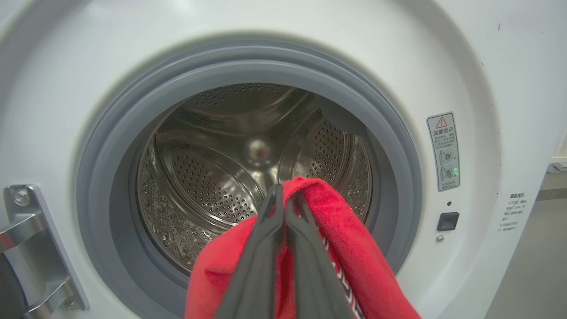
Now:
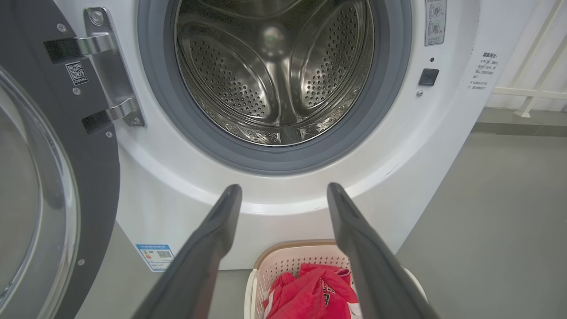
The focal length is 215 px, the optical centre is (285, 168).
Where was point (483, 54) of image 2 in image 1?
[511, 196]
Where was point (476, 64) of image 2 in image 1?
[504, 206]
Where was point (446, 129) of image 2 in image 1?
[480, 276]
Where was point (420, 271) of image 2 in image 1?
out of view
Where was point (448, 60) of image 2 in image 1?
[469, 203]
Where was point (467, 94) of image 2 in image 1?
[499, 237]
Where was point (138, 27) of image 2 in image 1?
[77, 201]
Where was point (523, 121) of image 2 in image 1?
hidden
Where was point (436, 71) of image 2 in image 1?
[456, 214]
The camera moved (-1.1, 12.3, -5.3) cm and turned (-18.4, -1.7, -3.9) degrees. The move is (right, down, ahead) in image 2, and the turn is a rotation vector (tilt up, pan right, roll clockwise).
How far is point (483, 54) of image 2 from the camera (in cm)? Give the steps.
Same point in image 1: (511, 196)
Lens distortion: too large to triangulate
Depth ≈ 26.3 cm
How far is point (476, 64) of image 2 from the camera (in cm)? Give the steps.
Same point in image 1: (504, 206)
Lens distortion: too large to triangulate
Depth ≈ 27.0 cm
